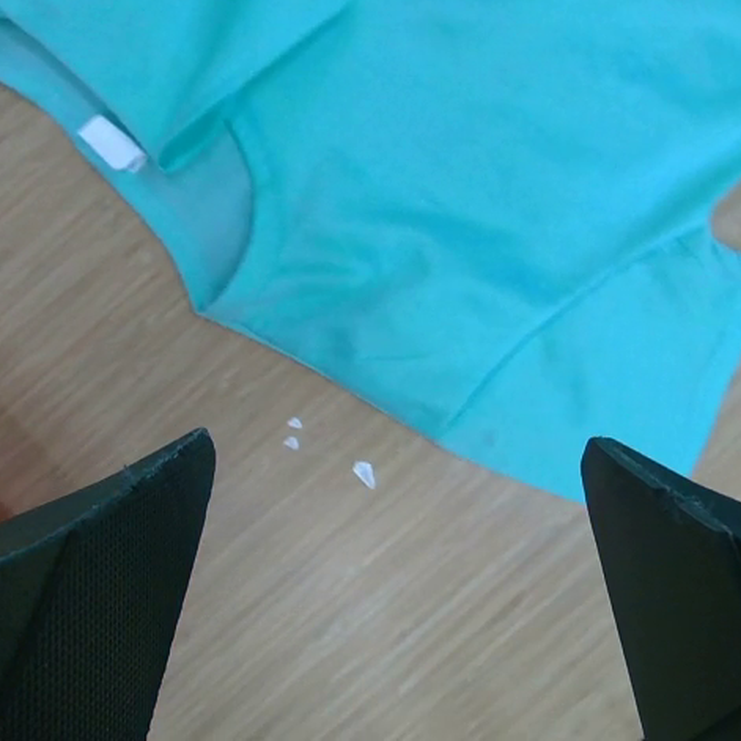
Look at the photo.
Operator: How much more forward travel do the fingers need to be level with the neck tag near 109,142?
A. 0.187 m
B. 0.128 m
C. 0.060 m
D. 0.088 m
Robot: A
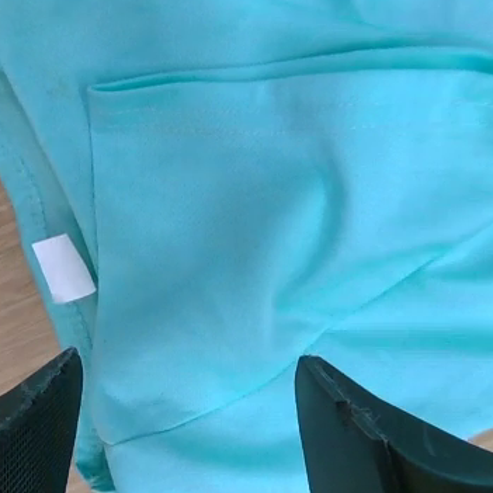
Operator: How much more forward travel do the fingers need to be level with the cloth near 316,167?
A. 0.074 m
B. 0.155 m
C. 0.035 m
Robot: A
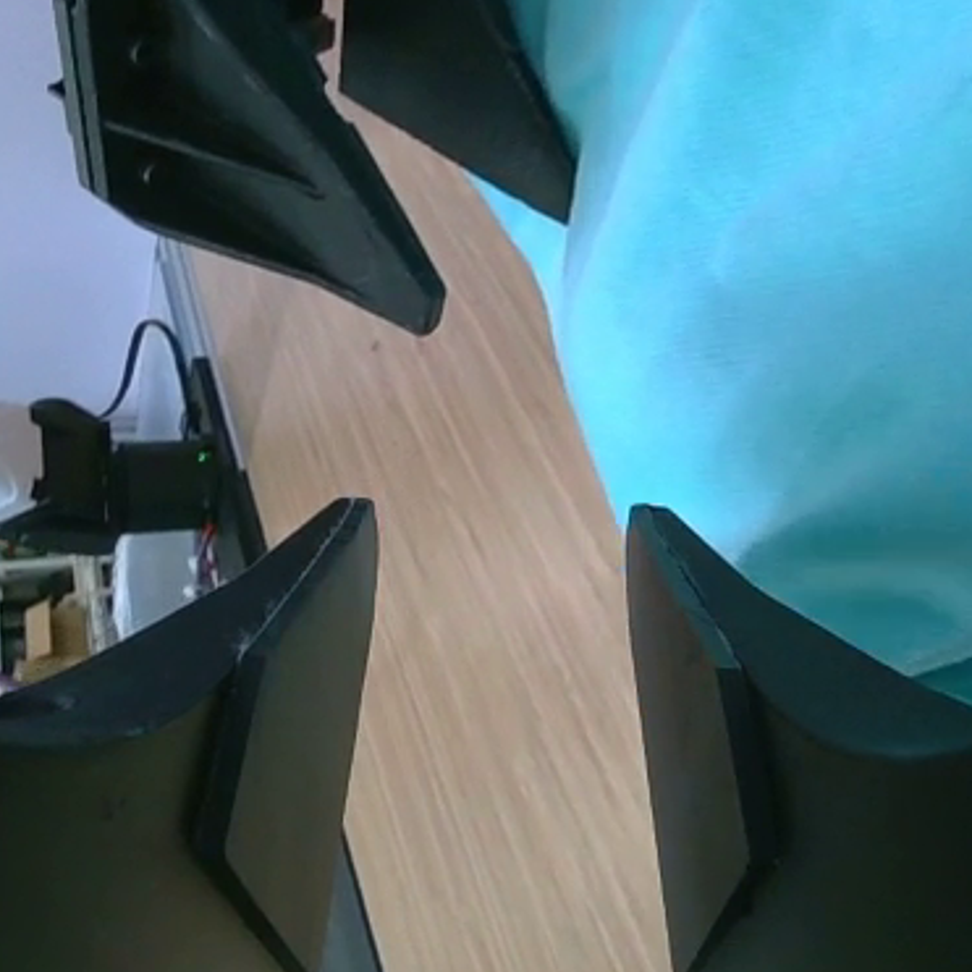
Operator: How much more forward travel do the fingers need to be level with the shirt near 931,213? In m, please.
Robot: 0.031 m
